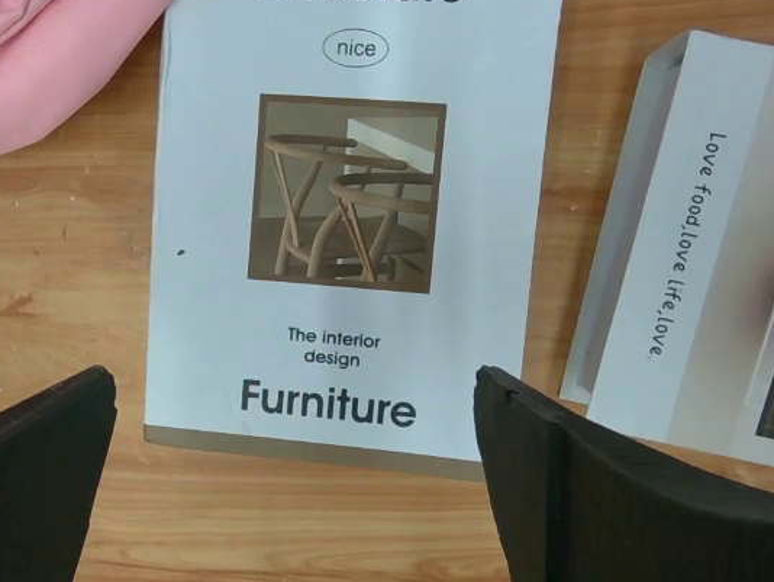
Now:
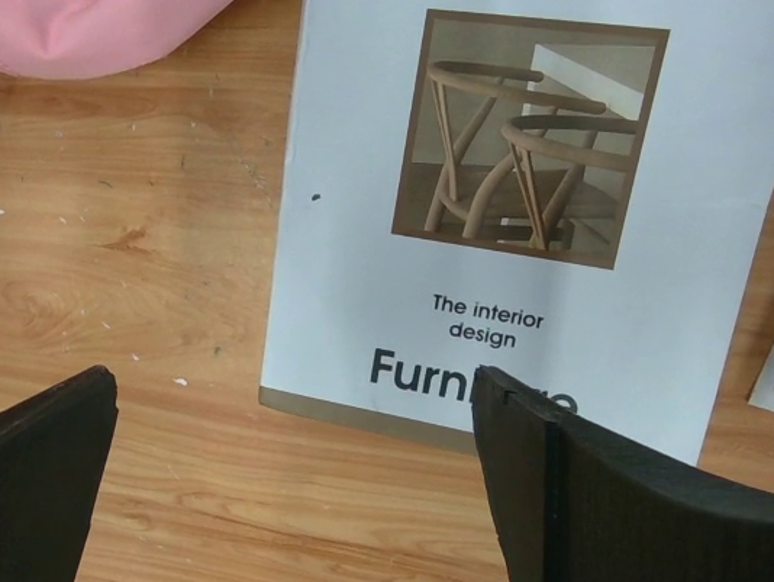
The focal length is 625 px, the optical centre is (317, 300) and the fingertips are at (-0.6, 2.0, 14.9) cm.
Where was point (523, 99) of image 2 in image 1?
[344, 161]
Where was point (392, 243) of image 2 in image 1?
[249, 286]
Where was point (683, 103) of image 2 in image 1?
[464, 159]
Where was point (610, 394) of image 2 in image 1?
[441, 399]
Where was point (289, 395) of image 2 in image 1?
[171, 430]
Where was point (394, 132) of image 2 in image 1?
[243, 194]
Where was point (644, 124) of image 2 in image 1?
[437, 176]
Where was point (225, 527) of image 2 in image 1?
[125, 573]
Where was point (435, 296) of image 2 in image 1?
[289, 329]
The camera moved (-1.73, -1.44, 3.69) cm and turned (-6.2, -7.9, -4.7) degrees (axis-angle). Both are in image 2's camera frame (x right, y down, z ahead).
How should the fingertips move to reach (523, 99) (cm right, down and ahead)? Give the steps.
In image 1: (344, 161)
Lens distortion: small
Without the rotation = (344, 161) rotated by (6.2, 7.9, 4.7) degrees = (448, 91)
Shift in x = 448 − 523 = -75 px
Pixels from centre = 448 − 317 = 131 px
Depth = (focal length × move right − pixels from centre × move ahead) ÷ shift = (625 × (-1.73) − 131 × 3.69) ÷ (-75) = (-1081.25 − 483.39) ÷ (-75) = -1564.64 ÷ (-75) = 20.9 cm
Right of the camera = (x − centre x) × depth ÷ focal length = (523 − 317) × 20.9 ÷ 625 = 6.9 cm
Down from the camera = (y − centre y) × depth ÷ focal length = (99 − 300) × 20.9 ÷ 625 = -6.7 cm
Offset = (right, down, depth) − fingertips = (6.9, -6.7, 20.9) − (-0.6, 2.0, 14.9) = (7.5, -8.7, 6.0) cm
Would closing now pinch that exact spot? no
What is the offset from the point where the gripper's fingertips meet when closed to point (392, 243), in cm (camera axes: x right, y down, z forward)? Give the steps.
In image 1: (249, 286)
Lens distortion: small
Without the rotation = (249, 286) rotated by (6.2, 7.9, 4.7) degrees = (339, 216)
Shift in x = 339 − 392 = -53 px
Pixels from centre = 339 − 317 = 22 px
Depth = (focal length × move right − pixels from centre × move ahead) ÷ shift = (625 × (-1.73) − 22 × 3.69) ÷ (-53) = (-1081.25 − 81.18) ÷ (-53) = -1162.43 ÷ (-53) = 21.9 cm
Right of the camera = (x − centre x) × depth ÷ focal length = (392 − 317) × 21.9 ÷ 625 = 2.6 cm
Down from the camera = (y − centre y) × depth ÷ focal length = (243 − 300) × 21.9 ÷ 625 = -2.0 cm
Offset = (right, down, depth) − fingertips = (2.6, -2.0, 21.9) − (-0.6, 2.0, 14.9) = (3.2, -4.0, 7.0) cm
Would closing now pinch that exact spot? no
